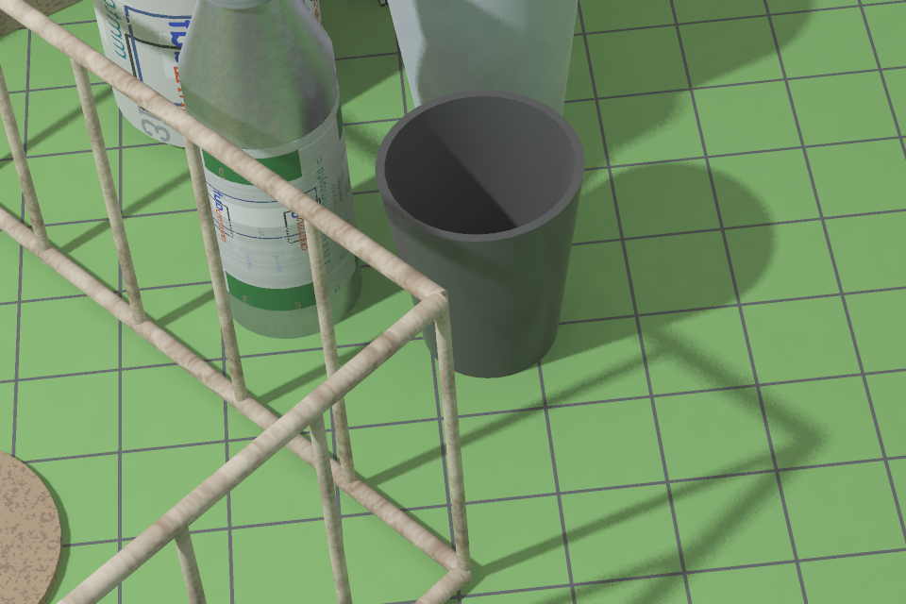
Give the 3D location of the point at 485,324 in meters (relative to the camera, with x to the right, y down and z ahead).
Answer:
(0.011, 0.007, 0.775)

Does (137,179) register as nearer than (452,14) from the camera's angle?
No

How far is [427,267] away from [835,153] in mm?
186

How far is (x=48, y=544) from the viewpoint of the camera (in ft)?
2.504

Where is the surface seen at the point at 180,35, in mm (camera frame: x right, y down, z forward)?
(-95, -93, 829)

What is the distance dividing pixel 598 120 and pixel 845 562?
0.696 ft

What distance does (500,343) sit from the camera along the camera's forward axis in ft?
2.577

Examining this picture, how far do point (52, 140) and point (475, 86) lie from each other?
169mm

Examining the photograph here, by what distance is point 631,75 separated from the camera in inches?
35.20

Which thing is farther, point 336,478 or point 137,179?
point 137,179

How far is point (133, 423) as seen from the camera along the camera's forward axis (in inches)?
31.44

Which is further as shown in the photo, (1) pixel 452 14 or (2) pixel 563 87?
(2) pixel 563 87

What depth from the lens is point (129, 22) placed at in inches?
32.81

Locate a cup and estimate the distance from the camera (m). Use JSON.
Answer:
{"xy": [486, 190], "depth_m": 0.803}

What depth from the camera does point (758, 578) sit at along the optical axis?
2.443 feet

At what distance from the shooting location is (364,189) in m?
0.863

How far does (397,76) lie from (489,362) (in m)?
0.154

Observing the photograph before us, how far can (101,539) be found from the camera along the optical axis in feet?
2.520
